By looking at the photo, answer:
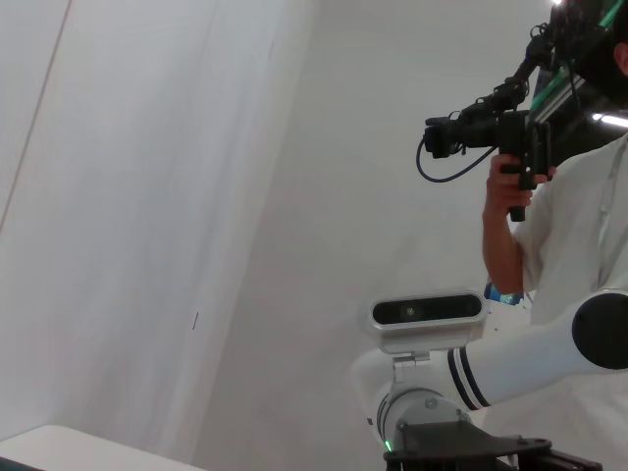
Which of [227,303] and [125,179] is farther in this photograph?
[227,303]

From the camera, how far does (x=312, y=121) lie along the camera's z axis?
1.824 metres

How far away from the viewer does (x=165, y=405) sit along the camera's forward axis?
4.362 ft

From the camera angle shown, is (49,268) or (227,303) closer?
(49,268)

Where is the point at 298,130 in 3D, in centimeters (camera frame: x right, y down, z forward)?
(-2.8, -33.1, 182.3)

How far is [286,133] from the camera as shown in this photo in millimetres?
1821

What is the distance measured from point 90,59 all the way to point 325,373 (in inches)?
50.57

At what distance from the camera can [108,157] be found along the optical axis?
0.783 m

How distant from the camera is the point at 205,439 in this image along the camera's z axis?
1.774m

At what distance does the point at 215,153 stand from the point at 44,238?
543mm

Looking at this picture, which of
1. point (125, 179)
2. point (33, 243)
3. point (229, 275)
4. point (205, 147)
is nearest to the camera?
point (33, 243)

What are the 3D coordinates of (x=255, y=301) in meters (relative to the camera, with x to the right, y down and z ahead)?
(-0.157, 0.191, 1.795)

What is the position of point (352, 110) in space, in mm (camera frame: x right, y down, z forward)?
(136, -391, 1824)

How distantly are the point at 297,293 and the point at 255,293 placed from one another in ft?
0.417

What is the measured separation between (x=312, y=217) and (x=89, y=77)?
1151 mm

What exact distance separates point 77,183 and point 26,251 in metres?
0.106

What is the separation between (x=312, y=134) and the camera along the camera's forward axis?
1.822 m

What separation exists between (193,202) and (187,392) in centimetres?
57.0

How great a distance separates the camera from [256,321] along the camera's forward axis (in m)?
1.792

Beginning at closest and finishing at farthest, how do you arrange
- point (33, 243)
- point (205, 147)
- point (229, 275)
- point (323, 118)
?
point (33, 243) < point (205, 147) < point (229, 275) < point (323, 118)

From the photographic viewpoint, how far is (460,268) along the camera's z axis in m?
1.791

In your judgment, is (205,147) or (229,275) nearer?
(205,147)

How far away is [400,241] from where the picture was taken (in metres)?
1.798
